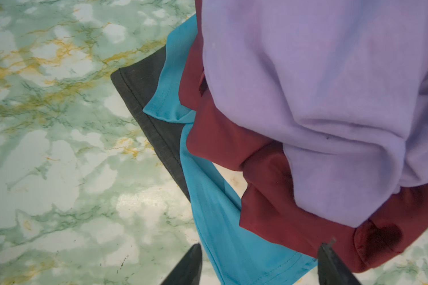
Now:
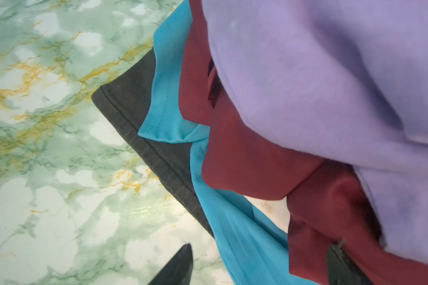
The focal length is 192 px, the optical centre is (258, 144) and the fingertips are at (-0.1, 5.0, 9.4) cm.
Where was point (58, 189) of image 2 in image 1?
[71, 144]
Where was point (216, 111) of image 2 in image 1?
[202, 99]
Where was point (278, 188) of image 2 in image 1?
[237, 157]
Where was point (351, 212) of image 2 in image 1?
[281, 179]
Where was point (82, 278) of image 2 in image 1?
[79, 218]
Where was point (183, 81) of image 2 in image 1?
[184, 76]
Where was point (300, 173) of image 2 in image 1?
[251, 147]
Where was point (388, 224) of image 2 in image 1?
[298, 185]
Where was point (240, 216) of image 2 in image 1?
[213, 187]
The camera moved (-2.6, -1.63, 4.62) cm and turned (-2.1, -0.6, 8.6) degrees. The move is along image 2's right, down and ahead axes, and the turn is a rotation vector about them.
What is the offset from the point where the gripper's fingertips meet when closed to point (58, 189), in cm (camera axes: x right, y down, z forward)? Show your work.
Match in image 1: (71, 144)
Lens distortion: small, but non-square pixels can throw off triangulation
Depth ~ 19.2 cm
Right of the camera ~ -20.2 cm
Down from the camera ~ 4.2 cm
Offset = (right, down, depth) - fingertips = (-20.2, 4.2, 19.2) - (-0.1, 5.0, 9.4) = (-20.1, -0.8, 9.8) cm
Between the fingers? no
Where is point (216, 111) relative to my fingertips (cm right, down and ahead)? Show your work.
Match in image 1: (202, 99)
Lens distortion: small
With the camera's turn undone = (202, 99) rotated by (2.1, 0.6, -8.6) degrees = (197, 101)
Disparity in x = 197 - 216 = -19 px
Pixels from centre = 197 - 258 = -61 px
Depth = (focal length * move right - pixels from centre * move ahead) / disparity = (192 * (-2.6) - (-61) * 4.62) / (-19) = (-499.2 - (-281.82)) / (-19) = -217.38 / (-19) = 11.4 cm
Right of the camera = (x - centre x) * depth / focal length = (216 - 258) * 11.4 / 192 = -2.5 cm
Down from the camera = (y - centre y) * depth / focal length = (111 - 144) * 11.4 / 192 = -2.0 cm
Offset = (right, down, depth) - fingertips = (-2.5, -2.0, 11.4) - (-0.1, 5.0, 9.4) = (-2.4, -7.0, 2.0) cm
Between the fingers? no
